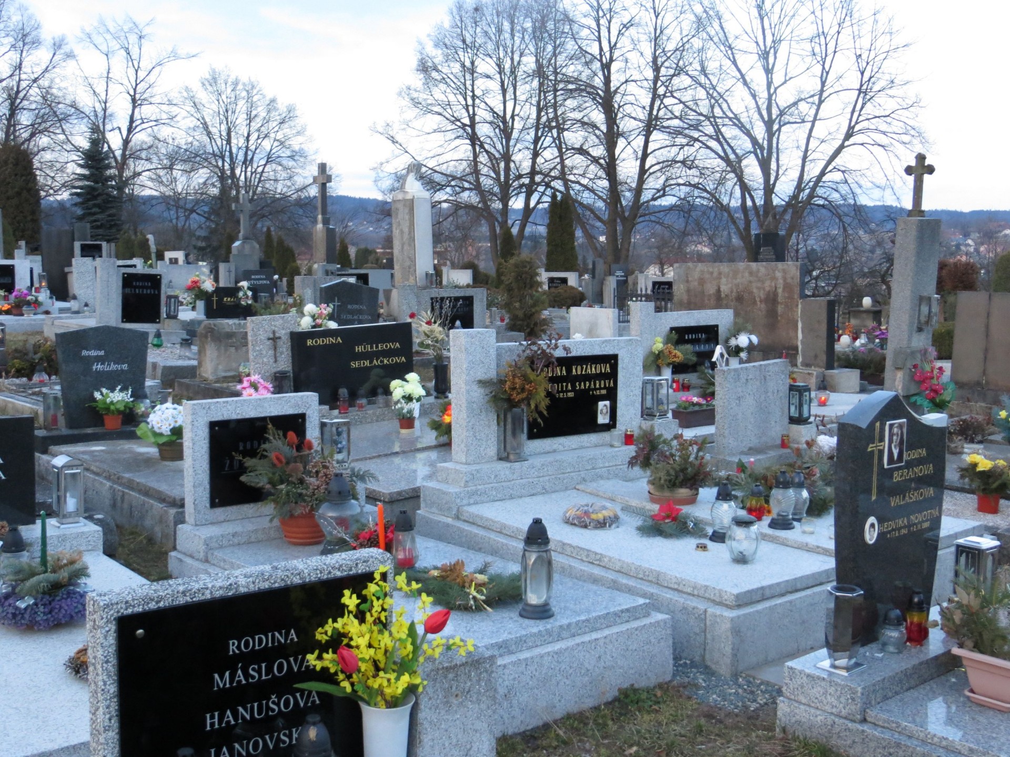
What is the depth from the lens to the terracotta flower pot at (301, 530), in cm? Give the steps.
Edge pixels: (283, 536), (321, 528)
Physical size parallel to the image plane ≈ 28.4 cm
Size in pixels = √((321 - 283)² + (536 - 528)²) = 39 px
Focal length ≈ 960 px
Depth = focal length · physical size / size in pixels = 960 · 28.4 / 39 = 699.1 cm
